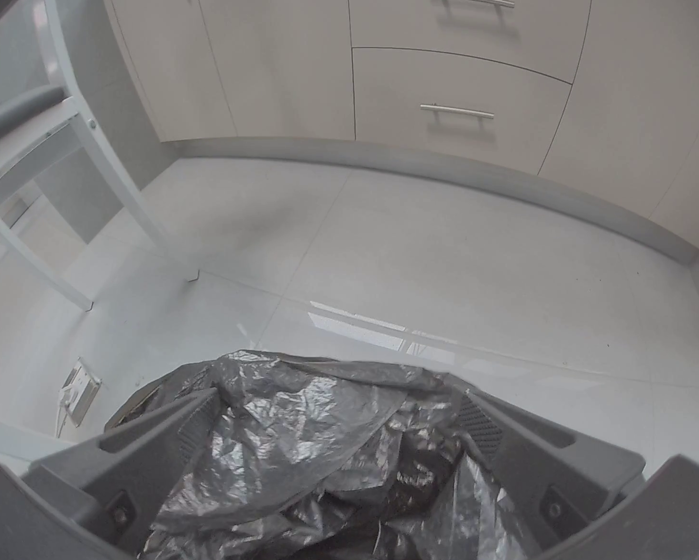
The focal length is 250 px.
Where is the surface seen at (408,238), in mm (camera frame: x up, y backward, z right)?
(88, -526, 128)

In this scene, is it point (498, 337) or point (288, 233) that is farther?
point (288, 233)

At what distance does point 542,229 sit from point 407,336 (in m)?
0.469

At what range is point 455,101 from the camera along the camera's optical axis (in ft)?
1.383

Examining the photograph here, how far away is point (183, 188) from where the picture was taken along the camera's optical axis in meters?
0.695

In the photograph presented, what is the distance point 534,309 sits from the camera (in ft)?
1.363

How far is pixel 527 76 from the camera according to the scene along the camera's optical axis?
326 mm

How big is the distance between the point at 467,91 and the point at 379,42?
0.200 meters

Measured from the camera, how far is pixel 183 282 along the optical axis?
475 mm

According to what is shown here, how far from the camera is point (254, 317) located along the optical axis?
428 millimetres

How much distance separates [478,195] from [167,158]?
112.9 cm

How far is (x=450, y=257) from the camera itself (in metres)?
0.493

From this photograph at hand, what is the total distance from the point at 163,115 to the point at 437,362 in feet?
3.543

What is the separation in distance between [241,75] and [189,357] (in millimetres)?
672

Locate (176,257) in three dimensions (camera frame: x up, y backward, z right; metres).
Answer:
(0.041, -0.415, -0.335)

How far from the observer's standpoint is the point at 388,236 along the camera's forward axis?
0.532 metres

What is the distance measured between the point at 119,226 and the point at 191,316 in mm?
536

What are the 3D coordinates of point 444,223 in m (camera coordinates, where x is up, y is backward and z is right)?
(0.128, -0.550, 0.221)

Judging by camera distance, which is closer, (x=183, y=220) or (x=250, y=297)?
(x=250, y=297)

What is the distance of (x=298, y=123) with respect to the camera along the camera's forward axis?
1.868ft
